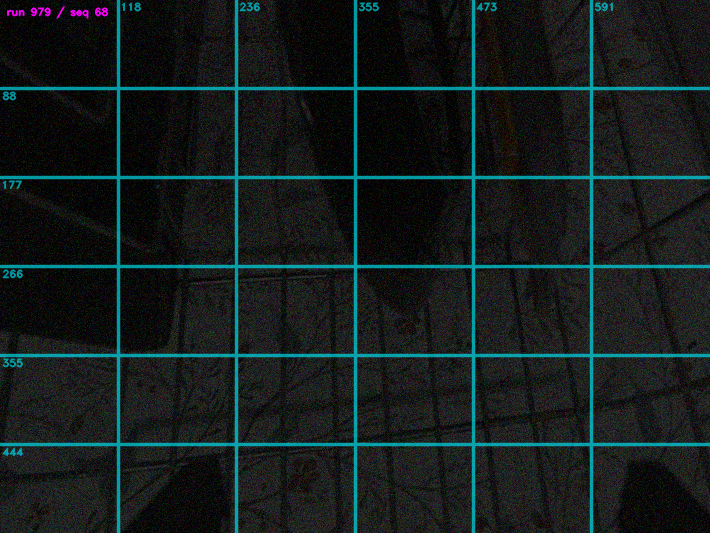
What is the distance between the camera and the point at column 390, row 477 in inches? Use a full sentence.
Relative to the camera, the point at column 390, row 477 sits at a depth of 12.6 inches.

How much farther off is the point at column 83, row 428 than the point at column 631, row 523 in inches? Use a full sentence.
The extra depth of the point at column 83, row 428 over the point at column 631, row 523 is 9.2 inches.

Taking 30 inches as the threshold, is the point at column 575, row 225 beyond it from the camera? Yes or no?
No

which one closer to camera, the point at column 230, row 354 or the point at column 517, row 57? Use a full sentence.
Looking at the point at column 230, row 354 and the point at column 517, row 57, what sits nearer the lens is the point at column 517, row 57.

